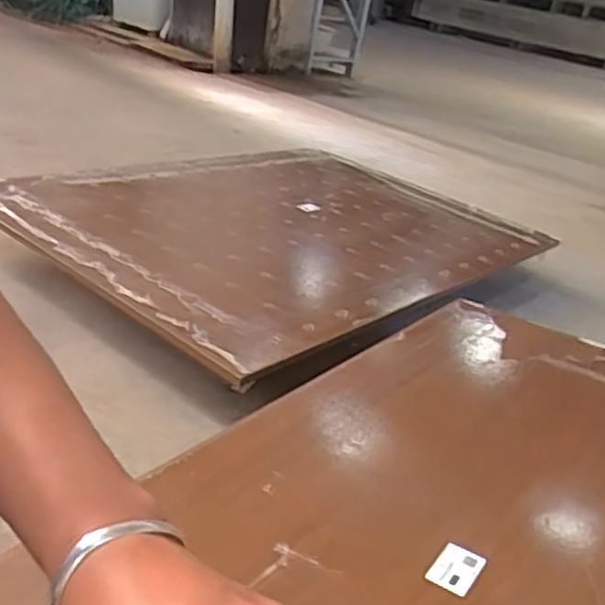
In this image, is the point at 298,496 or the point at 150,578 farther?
the point at 298,496

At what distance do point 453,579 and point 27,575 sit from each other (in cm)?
40.4

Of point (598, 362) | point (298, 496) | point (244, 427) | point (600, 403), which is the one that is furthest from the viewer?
point (598, 362)

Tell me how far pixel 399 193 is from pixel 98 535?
181.3cm

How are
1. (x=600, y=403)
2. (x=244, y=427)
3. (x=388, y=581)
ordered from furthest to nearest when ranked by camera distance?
1. (x=600, y=403)
2. (x=244, y=427)
3. (x=388, y=581)

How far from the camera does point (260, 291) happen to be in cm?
130.4

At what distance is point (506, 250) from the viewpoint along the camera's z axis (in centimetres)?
175.6

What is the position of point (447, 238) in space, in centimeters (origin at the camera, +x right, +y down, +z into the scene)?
(36.4, -16.2, 174.8)

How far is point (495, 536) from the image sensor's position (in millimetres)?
723

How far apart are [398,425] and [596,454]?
0.810 ft

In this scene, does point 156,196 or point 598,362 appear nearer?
point 598,362

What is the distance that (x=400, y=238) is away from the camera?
5.596 ft

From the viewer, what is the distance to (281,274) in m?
1.367

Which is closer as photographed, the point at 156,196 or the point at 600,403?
the point at 600,403

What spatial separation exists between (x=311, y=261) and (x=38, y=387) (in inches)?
44.89

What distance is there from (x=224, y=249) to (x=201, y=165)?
0.569 m

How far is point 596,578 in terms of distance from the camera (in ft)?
2.220

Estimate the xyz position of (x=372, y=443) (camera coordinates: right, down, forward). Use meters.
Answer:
(0.088, 0.178, 0.863)

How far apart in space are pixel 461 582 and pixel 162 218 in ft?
3.518

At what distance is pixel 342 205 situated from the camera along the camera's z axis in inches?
71.87

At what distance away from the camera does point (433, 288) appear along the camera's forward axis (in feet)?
4.898

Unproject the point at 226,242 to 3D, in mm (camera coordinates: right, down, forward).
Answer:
(-161, -126, 1459)

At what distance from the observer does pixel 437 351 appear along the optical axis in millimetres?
1092
